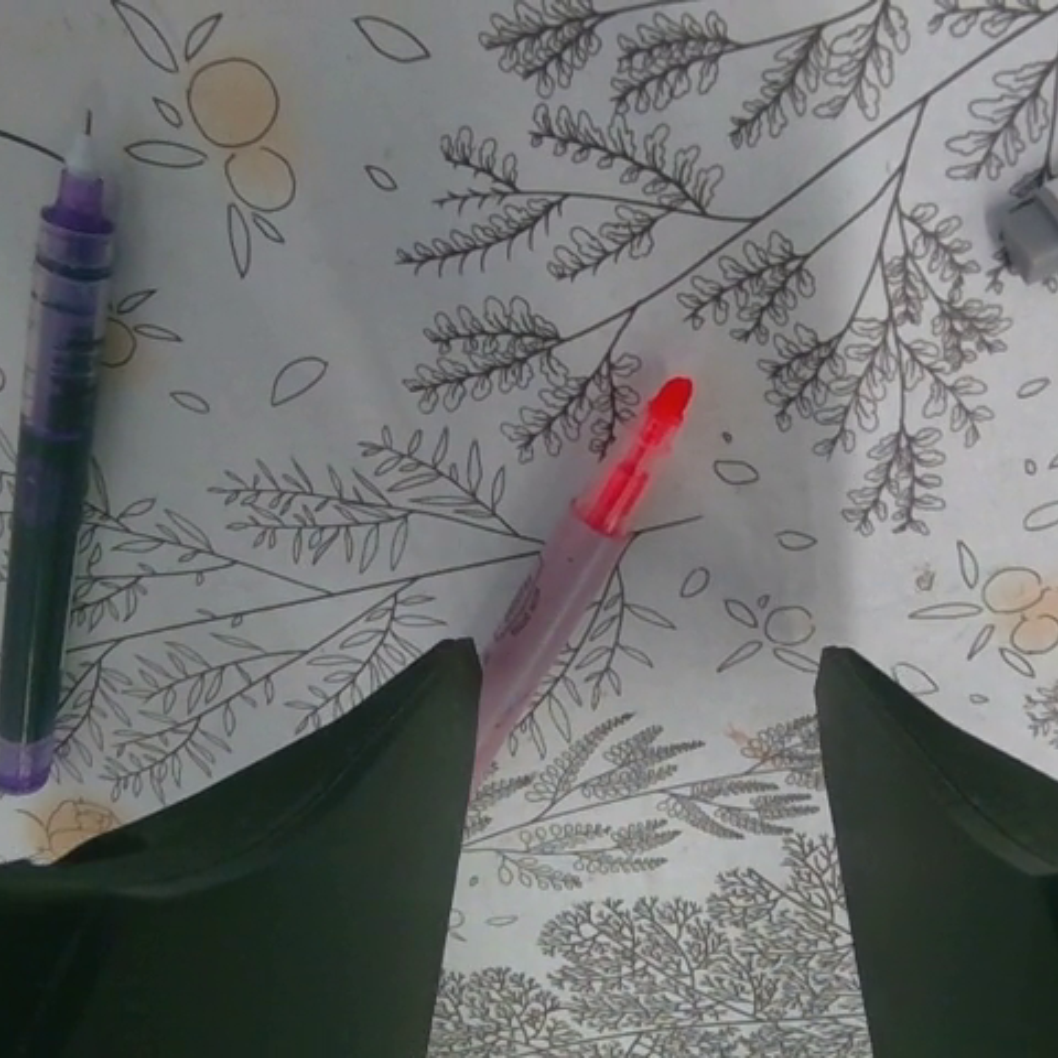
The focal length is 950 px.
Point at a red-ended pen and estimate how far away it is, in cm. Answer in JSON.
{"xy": [560, 589], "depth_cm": 14.8}
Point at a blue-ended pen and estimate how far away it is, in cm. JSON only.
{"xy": [73, 221], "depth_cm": 12.9}
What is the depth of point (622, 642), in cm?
16.3
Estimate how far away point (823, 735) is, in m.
0.143
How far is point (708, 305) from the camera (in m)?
0.137
